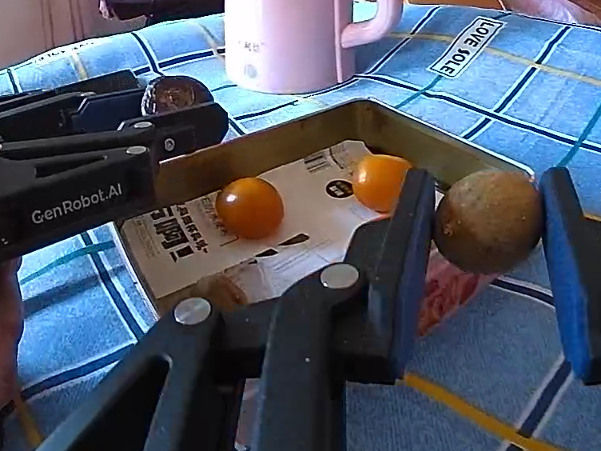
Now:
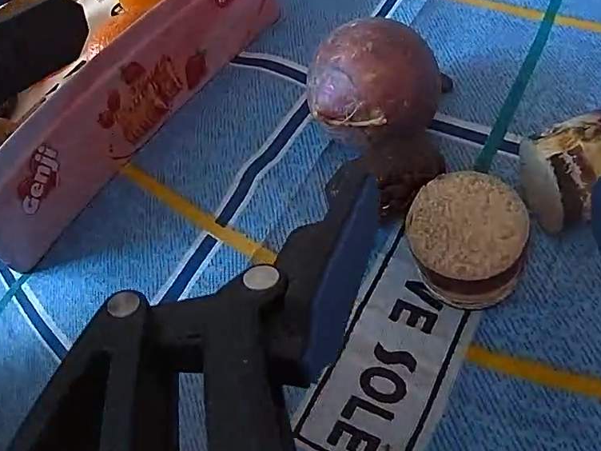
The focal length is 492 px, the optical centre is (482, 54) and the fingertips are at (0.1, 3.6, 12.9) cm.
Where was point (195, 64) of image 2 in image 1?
[471, 283]
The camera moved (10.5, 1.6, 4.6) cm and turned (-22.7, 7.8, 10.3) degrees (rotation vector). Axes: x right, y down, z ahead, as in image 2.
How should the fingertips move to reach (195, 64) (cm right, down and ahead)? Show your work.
Same point in image 1: (471, 283)
Lens distortion: too large to triangulate
Estimated depth ≈ 19.7 cm
Right of the camera ≈ -13.1 cm
Down from the camera ≈ 0.4 cm
From the fingertips = (right, down, depth) - fingertips = (-13.1, 0.4, 19.7) - (0.1, 3.6, 12.9) = (-13.2, -3.2, 6.8) cm
Is that point where the fingertips would close? no
